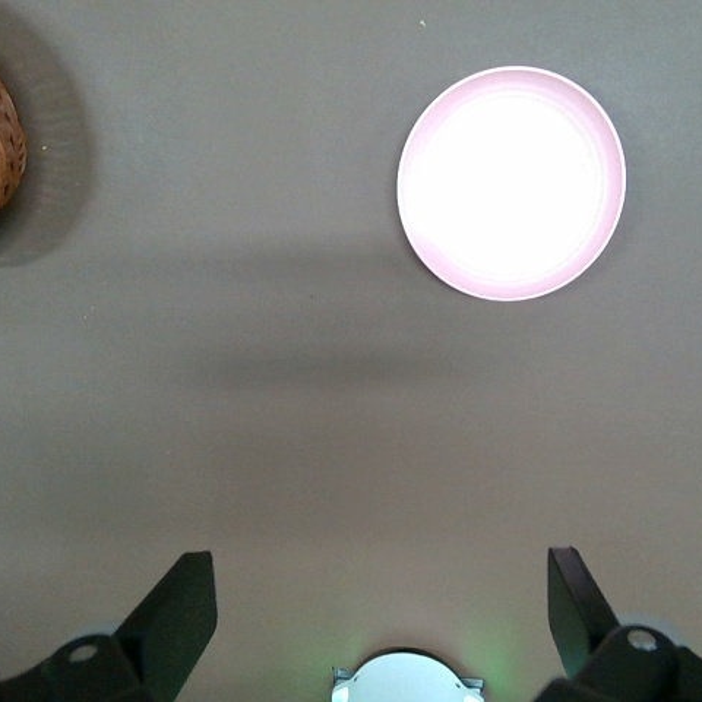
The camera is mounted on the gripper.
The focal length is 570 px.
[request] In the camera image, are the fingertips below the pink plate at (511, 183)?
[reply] Yes.
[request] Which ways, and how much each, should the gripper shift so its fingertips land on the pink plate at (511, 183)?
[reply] Right 0.096 m / up 0.170 m / forward 0.361 m.
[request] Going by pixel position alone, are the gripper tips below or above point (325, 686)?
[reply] Above.
